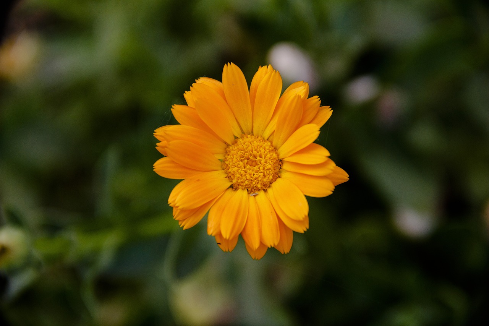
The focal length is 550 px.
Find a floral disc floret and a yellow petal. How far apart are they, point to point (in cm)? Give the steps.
Floral disc floret: at (251, 163), depth: about 14.4 cm
Yellow petal: at (237, 95), depth: about 13.4 cm
Difference across the image: about 1.7 cm
Depth difference = 14.4 - 13.4 = 1.0 cm
Total distance = sqrt(difference across the image^2 + depth difference^2) = sqrt(1.7^2 + 1.0^2) = 2.0 cm
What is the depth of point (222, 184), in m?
0.14
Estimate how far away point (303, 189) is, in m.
0.13
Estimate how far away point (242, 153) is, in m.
0.15
